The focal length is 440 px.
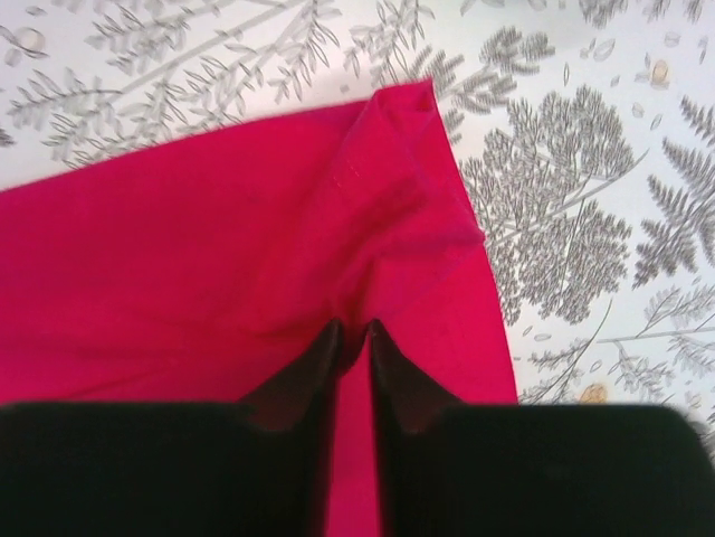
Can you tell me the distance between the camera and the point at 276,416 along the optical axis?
7.1 centimetres

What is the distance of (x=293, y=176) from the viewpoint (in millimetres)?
160

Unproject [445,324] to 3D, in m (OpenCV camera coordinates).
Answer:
(0.038, 0.022, 0.189)

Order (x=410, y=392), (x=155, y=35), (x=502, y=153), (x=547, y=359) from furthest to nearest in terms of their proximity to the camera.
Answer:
1. (x=547, y=359)
2. (x=502, y=153)
3. (x=155, y=35)
4. (x=410, y=392)

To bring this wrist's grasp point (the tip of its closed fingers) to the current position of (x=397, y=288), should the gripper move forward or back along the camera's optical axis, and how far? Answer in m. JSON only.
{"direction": "forward", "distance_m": 0.021}

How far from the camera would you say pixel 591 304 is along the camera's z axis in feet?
0.698

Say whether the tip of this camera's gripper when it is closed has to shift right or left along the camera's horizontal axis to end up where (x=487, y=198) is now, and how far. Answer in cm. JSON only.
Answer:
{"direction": "right", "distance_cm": 5.6}

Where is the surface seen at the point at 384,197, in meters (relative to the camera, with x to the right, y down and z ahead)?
(0.010, -0.028, 0.163)

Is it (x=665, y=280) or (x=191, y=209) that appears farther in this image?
(x=665, y=280)

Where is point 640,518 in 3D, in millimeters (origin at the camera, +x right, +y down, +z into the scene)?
(19, 16, 29)

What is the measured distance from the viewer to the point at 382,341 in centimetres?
12.1

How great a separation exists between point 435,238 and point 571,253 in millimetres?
77

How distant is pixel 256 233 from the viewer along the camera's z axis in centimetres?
16.0

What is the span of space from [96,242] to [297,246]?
0.222ft

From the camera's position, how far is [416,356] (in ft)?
0.615

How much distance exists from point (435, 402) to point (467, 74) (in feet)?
0.460

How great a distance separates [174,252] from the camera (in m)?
0.154

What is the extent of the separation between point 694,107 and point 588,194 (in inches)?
2.66

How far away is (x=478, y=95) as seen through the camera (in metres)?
0.175

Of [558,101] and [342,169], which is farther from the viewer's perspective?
[558,101]

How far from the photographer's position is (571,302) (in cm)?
20.9

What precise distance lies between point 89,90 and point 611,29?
0.204m

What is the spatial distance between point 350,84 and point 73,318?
128 millimetres

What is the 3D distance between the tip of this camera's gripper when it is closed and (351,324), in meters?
0.019

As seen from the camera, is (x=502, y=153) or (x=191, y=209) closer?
(x=191, y=209)

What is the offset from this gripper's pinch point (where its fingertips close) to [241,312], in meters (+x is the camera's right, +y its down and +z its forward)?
(-0.042, -0.004, 0.014)

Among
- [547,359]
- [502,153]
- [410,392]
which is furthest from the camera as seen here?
[547,359]
